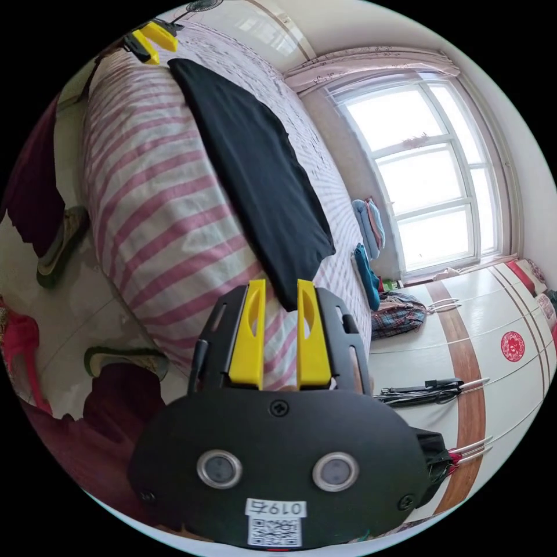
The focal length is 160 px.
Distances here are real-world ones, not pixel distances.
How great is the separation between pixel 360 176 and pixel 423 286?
85.20 inches

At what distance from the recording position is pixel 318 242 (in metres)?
0.495

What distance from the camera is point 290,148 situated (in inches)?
19.35

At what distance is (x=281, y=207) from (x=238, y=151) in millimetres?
157

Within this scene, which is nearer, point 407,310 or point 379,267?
point 407,310

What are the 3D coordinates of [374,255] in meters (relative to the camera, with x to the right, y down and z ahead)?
(1.345, -0.432, 2.136)

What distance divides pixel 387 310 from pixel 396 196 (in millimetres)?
1996

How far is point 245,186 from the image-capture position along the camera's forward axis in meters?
0.237

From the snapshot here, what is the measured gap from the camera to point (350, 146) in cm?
192.3

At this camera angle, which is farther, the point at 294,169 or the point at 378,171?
the point at 378,171

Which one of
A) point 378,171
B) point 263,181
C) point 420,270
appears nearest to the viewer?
point 263,181

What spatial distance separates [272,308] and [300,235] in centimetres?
21.8

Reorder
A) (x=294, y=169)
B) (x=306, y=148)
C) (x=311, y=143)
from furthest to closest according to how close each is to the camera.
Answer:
(x=311, y=143), (x=306, y=148), (x=294, y=169)

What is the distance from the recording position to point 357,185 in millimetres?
2245

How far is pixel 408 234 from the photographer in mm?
2401

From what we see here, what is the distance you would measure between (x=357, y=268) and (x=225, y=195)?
105.4 cm

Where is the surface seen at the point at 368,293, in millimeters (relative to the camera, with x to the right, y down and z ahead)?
(640, 62, 1116)

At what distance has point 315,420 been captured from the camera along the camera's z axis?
42 mm

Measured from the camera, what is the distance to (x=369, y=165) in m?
1.996

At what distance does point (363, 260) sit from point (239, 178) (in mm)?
1039

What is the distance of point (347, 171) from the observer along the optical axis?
7.094ft

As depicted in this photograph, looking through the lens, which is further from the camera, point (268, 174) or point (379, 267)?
point (379, 267)

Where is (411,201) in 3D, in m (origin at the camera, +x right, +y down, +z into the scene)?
(2.328, -1.487, 2.160)
